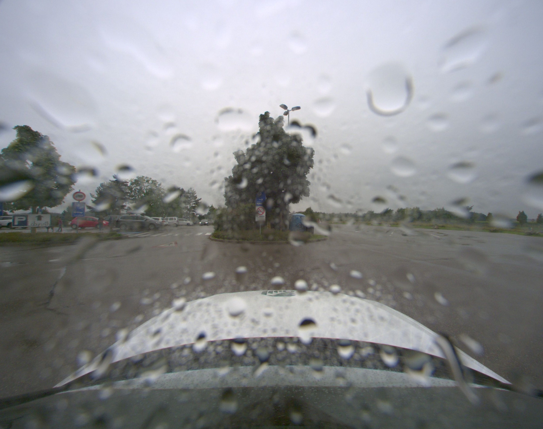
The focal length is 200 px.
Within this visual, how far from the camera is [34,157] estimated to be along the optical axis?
1150cm

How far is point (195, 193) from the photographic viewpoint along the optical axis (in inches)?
2759

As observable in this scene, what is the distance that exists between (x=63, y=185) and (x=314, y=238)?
15.9 m

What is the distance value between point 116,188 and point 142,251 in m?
58.5

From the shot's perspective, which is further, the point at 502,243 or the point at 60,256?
the point at 502,243

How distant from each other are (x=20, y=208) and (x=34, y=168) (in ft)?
8.54

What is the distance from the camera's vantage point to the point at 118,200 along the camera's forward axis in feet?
179

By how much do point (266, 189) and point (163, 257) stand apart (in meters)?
6.44

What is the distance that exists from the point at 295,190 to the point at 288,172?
1161 mm

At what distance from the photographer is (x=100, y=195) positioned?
55.8 meters

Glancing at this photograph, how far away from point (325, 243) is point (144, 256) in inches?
321

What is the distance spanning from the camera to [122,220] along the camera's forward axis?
22.7 meters

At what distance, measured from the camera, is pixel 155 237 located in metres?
23.4

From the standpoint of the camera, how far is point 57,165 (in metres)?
11.9

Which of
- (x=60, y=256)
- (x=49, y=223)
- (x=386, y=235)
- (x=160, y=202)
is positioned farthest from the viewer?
(x=160, y=202)

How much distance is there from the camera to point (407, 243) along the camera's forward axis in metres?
11.8

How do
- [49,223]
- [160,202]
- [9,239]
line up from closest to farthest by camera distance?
[9,239]
[49,223]
[160,202]

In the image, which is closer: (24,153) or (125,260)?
(125,260)

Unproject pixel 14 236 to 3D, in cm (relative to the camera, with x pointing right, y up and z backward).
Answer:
(-1407, -125, -1096)

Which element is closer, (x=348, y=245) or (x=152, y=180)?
(x=348, y=245)

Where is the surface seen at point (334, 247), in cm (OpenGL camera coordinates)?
(277, -159, -955)

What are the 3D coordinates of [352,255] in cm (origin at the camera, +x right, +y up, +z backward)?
(296, -157, -777)

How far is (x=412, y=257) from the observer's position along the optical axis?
24.2ft
